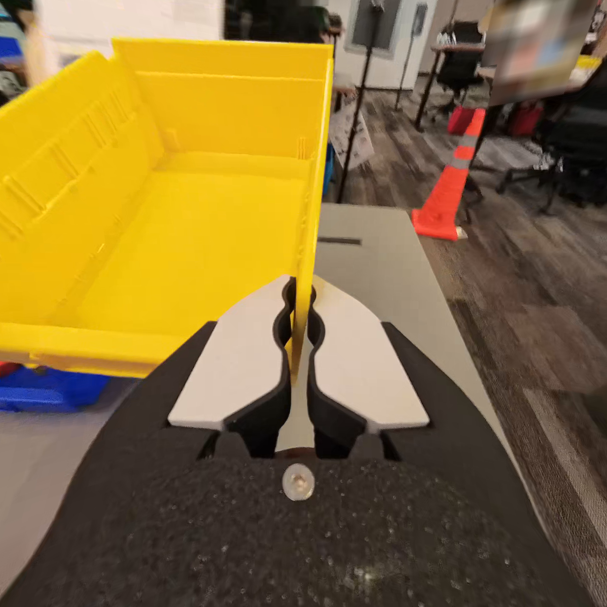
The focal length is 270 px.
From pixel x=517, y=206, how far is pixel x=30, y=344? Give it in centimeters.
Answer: about 292.0 cm
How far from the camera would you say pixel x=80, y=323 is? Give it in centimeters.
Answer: about 20.1 cm
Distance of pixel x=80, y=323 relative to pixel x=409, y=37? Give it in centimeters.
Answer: about 663.3 cm
